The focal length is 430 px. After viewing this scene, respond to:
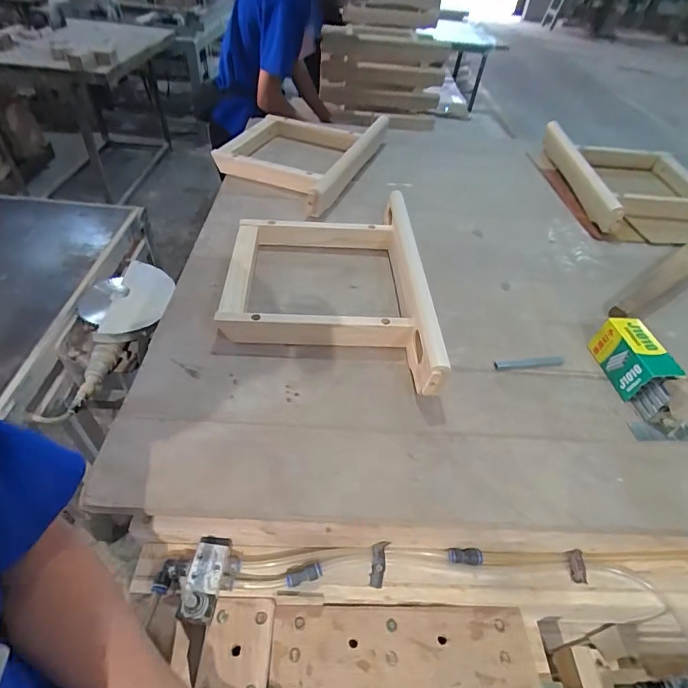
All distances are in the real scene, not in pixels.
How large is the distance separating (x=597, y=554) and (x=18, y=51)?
2.914m

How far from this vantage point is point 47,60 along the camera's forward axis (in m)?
1.890

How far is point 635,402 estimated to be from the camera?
2.004 feet

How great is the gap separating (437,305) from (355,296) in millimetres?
144

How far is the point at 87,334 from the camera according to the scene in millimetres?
1096

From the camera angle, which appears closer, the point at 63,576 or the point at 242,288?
the point at 63,576

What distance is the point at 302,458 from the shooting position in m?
0.511

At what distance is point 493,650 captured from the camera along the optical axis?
0.468 metres

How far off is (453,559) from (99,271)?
1175mm

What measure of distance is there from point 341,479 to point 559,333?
464 millimetres

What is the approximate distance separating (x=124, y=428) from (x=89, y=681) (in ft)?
0.838

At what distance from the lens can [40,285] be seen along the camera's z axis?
114.6 centimetres

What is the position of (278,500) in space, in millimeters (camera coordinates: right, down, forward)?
(-73, 175, 476)

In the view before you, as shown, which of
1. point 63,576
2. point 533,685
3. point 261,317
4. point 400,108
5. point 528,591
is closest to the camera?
point 63,576

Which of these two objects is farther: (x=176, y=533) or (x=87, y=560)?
(x=176, y=533)

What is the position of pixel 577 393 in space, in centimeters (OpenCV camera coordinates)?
(34.5, 7.3, 62.7)

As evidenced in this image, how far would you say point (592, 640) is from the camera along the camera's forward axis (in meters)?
0.539

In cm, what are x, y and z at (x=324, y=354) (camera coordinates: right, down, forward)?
(-2.9, 1.6, 63.7)

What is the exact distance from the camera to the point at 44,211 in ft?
4.355

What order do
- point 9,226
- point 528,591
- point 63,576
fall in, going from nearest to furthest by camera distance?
point 63,576 < point 528,591 < point 9,226

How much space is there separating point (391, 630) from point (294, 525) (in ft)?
0.516

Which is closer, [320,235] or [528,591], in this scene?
[528,591]

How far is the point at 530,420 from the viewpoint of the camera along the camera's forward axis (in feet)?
1.920
